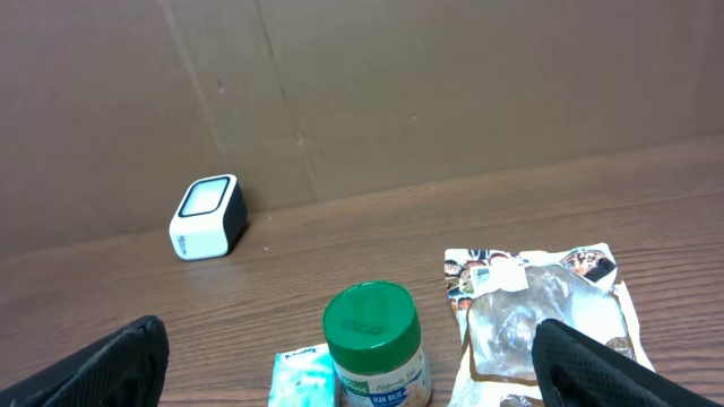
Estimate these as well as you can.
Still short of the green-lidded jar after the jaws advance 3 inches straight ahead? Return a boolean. true
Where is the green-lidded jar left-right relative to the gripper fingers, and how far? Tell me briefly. It comes to 0.3 inches to the right.
